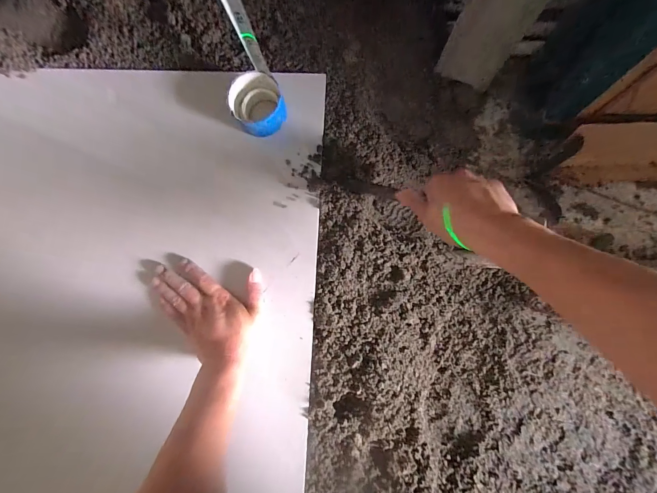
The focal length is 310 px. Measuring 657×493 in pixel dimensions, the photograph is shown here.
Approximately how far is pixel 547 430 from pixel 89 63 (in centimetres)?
90.6

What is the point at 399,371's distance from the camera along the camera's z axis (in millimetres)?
428

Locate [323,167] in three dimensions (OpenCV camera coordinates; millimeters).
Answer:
(-7, -114, 447)

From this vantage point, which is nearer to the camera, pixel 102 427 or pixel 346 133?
pixel 346 133

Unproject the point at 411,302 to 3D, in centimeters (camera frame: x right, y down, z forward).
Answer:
(12.2, 8.2, 44.9)

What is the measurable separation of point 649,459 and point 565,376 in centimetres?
16.0

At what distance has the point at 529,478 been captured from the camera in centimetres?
46.2

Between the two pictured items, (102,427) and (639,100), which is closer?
(639,100)

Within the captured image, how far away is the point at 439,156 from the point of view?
19.27 inches

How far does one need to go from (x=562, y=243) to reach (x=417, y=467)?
1.174ft

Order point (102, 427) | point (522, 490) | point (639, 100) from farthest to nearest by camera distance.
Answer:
point (102, 427) → point (522, 490) → point (639, 100)

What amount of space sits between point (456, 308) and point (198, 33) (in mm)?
571

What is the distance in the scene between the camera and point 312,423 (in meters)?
0.425

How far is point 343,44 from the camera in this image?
465 millimetres

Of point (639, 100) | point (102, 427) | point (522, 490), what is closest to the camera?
point (639, 100)

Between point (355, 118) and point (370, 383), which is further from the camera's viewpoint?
point (355, 118)

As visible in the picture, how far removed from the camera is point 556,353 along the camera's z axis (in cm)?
47.3

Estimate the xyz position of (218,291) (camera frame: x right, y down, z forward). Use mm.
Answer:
(-151, 62, 422)

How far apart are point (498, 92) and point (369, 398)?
51.5cm

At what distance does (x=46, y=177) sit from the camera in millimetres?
796

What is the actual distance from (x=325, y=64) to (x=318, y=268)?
31.1 cm

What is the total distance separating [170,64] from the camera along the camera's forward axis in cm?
47.3

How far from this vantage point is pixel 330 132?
449 mm
